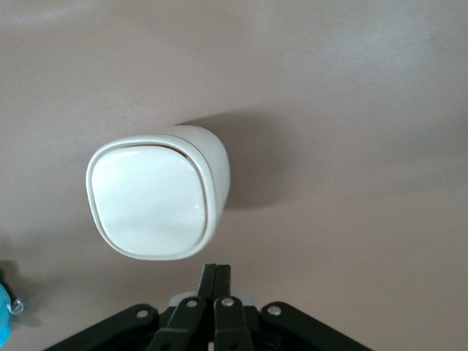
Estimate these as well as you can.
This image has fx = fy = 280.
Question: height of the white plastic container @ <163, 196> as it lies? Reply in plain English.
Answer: I'd say 14.0 cm.

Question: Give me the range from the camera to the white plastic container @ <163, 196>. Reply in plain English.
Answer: Depth: 27.0 cm.

